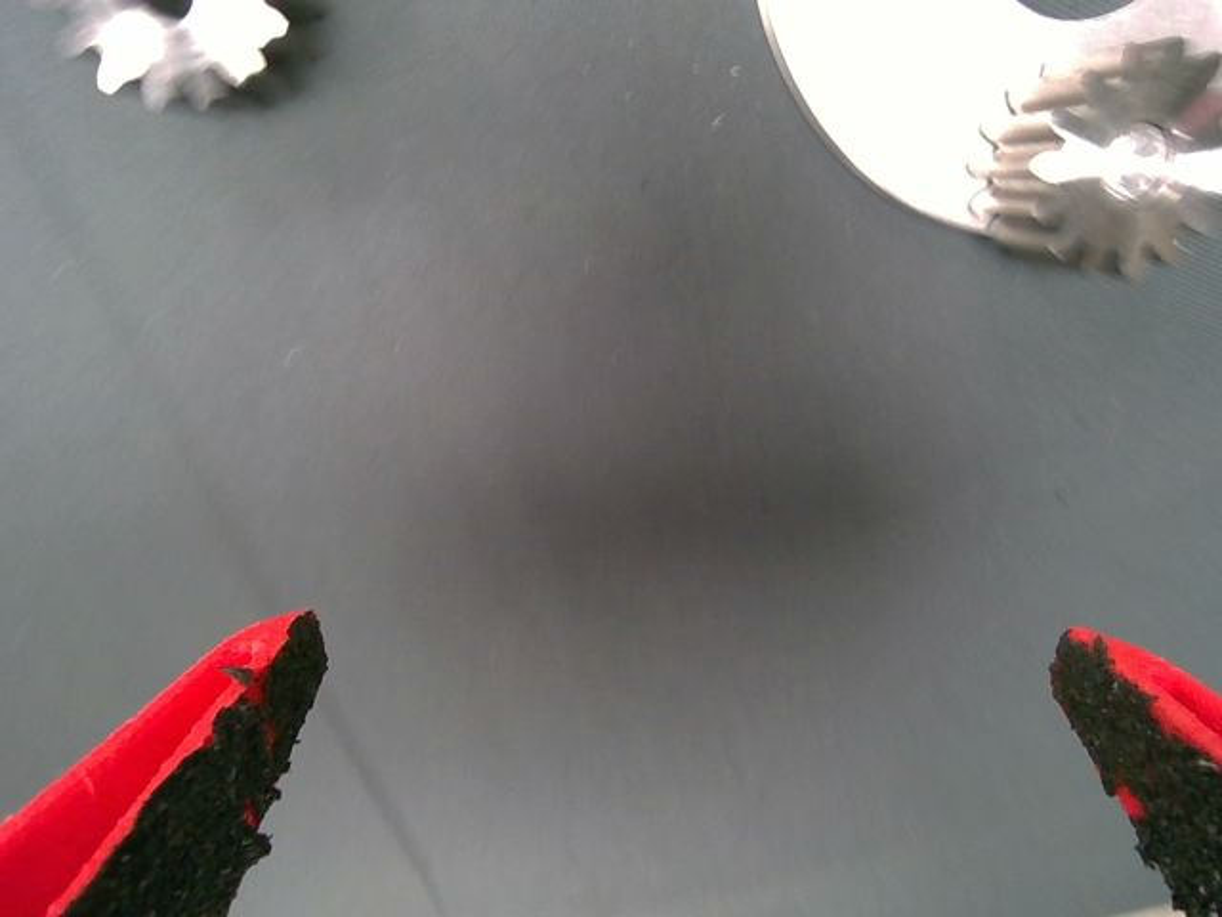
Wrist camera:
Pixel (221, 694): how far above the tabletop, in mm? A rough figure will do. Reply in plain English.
It's 120 mm up.
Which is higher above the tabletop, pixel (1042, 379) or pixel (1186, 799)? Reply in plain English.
It's pixel (1186, 799).
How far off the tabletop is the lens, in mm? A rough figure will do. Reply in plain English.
It's 185 mm up.
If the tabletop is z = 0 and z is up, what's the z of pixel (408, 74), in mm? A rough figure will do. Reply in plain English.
It's 0 mm up.
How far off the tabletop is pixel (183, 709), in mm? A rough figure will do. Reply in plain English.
It's 122 mm up.
